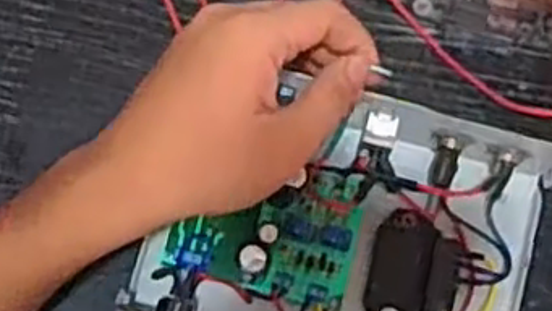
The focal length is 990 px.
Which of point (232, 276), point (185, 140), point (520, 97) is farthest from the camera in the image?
point (520, 97)

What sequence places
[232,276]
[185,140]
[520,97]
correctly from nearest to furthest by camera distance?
[185,140], [232,276], [520,97]

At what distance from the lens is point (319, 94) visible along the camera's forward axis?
1.427 ft

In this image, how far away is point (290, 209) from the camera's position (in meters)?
0.534

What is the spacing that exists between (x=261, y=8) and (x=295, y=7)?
0.60 inches

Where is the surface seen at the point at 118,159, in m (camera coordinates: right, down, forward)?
(-0.066, 0.002, 0.416)

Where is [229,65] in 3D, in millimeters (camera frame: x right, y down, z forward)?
(-20, -38, 416)

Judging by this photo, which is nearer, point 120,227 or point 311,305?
point 120,227

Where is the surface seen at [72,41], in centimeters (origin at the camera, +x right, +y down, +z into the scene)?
(-12.0, -6.7, 57.8)

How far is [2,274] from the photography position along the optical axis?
0.416 metres

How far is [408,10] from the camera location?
23.28 inches

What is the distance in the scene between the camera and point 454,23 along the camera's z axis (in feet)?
1.943

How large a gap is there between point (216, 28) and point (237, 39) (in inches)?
0.45

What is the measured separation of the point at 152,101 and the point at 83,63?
0.161 m

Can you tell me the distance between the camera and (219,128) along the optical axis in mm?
419

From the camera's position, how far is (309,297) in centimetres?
52.8

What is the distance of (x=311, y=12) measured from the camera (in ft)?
1.432

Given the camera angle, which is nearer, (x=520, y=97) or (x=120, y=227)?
(x=120, y=227)

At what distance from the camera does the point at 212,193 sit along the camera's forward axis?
16.78 inches

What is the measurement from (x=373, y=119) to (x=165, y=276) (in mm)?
139

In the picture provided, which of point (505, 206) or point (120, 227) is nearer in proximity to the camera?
point (120, 227)

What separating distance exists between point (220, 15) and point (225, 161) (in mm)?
63

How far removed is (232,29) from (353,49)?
2.58 inches
